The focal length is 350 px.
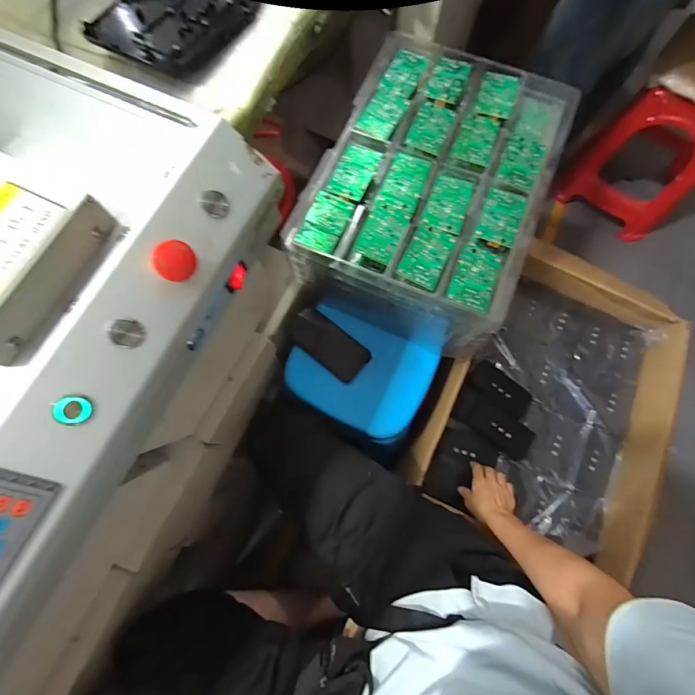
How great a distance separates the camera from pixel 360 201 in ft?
1.88

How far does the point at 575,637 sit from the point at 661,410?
56.5 centimetres

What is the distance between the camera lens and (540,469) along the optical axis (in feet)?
2.51

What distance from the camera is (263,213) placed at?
0.31 meters

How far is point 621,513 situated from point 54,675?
942 mm

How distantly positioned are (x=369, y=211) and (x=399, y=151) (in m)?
0.12

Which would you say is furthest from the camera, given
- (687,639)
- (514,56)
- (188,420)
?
(514,56)

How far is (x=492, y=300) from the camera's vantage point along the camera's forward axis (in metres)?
0.52

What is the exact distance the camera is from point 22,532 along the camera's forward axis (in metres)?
0.23

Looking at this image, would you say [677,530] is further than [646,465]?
Yes

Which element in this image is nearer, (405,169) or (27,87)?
(27,87)

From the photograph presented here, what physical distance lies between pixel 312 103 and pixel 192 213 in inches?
42.19

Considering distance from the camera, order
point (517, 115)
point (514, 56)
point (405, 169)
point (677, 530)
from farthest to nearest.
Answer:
point (677, 530) → point (514, 56) → point (517, 115) → point (405, 169)

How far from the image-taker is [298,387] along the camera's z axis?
0.67 metres

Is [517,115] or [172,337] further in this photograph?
[517,115]

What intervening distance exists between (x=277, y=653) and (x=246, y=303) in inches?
19.53

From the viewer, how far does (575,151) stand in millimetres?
1174

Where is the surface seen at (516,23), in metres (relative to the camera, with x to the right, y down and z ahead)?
(0.441, -0.844, 0.921)

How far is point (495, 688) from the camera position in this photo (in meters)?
0.30

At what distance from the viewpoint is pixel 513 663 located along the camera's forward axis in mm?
309

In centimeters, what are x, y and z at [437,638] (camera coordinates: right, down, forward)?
(8.9, 28.7, 35.0)

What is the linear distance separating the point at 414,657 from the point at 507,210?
593 millimetres

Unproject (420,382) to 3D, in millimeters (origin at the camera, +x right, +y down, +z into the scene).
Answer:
(139, 67, 678)
